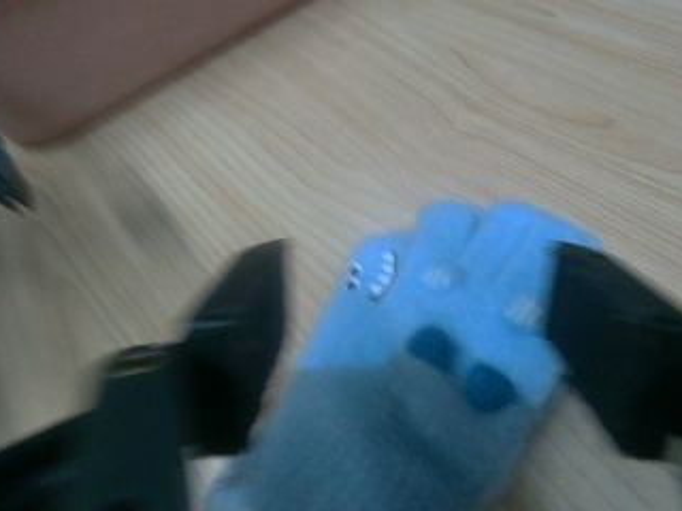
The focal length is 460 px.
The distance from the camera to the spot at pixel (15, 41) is 228 millimetres.
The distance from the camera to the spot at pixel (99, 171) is 249 millimetres.
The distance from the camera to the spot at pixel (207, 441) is 72 millimetres.
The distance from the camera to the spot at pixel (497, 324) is 134 millimetres.
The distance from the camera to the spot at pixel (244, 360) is 71 millimetres.
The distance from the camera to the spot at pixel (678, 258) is 154 millimetres.
